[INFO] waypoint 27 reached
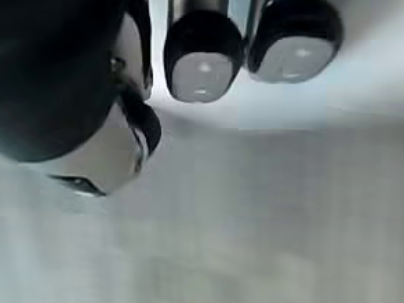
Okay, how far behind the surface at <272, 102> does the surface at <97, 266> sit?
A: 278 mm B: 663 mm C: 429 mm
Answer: B
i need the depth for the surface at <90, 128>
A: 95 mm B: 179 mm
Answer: A
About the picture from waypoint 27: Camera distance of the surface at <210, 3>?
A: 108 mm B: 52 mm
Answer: A
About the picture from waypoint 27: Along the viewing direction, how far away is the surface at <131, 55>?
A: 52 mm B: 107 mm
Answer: B
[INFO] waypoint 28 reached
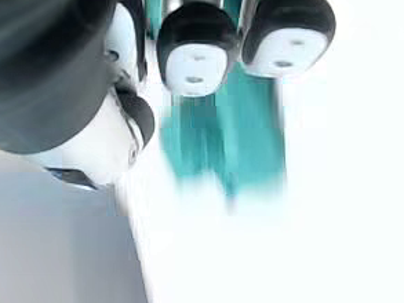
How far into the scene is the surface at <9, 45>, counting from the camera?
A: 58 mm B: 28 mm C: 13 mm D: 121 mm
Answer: A
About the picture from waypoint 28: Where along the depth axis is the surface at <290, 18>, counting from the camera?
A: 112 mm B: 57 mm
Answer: A
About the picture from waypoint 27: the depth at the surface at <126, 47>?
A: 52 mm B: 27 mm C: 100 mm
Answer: C
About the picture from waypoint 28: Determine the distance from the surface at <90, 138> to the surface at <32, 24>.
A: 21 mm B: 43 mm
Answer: B
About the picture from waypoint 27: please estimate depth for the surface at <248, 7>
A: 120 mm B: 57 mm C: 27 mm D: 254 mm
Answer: A
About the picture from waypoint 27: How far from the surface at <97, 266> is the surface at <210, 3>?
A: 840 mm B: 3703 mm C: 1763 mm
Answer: A
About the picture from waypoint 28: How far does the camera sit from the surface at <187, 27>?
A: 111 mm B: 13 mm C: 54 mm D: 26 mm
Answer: A
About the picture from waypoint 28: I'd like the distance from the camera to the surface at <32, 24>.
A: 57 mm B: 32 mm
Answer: A
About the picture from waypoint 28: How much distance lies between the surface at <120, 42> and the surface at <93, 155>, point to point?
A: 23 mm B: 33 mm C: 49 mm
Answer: B
